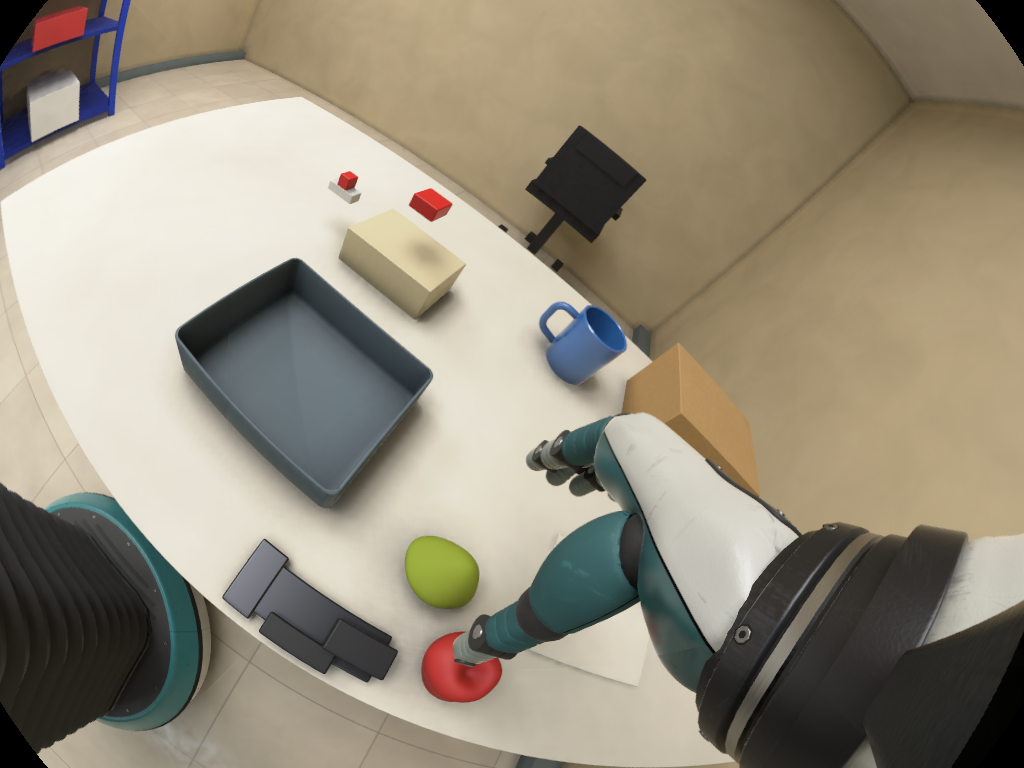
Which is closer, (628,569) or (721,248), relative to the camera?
(628,569)

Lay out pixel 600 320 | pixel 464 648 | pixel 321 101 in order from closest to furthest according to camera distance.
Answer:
pixel 464 648 → pixel 600 320 → pixel 321 101

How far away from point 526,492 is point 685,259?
2.42 meters

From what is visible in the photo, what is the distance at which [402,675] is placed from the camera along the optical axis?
0.21 meters

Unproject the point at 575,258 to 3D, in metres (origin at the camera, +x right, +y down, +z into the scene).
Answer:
(0.467, -0.923, 2.537)

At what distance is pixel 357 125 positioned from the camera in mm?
2220

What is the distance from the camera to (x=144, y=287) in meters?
0.22

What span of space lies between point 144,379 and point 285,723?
97.2 cm

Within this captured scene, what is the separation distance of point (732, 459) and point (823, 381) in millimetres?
972

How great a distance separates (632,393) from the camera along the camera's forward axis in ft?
1.84

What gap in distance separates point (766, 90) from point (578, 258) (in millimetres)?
1847

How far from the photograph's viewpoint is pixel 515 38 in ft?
5.33

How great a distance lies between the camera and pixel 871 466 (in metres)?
0.63

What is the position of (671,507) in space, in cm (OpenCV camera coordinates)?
(3.9, 3.0, 8.0)

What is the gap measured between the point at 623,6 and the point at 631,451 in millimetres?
2695

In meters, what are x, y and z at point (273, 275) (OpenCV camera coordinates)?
(-0.227, -0.103, 0.284)

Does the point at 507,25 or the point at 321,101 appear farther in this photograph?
the point at 321,101

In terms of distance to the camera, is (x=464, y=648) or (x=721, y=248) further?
(x=721, y=248)

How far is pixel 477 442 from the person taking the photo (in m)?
0.37

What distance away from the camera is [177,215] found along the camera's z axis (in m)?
0.28

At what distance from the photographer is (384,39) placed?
1.78 meters

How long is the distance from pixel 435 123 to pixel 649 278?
1.97 meters

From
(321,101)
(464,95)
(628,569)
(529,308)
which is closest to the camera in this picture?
(628,569)
